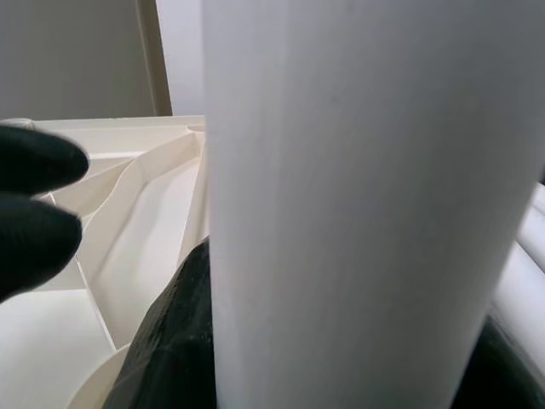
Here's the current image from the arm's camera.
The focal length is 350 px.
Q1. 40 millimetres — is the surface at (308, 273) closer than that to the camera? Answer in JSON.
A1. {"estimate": false}

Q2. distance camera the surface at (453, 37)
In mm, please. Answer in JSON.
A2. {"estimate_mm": 45}

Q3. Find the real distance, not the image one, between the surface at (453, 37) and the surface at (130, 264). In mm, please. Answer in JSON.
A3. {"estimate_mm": 268}

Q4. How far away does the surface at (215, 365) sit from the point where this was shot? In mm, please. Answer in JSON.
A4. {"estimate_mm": 62}

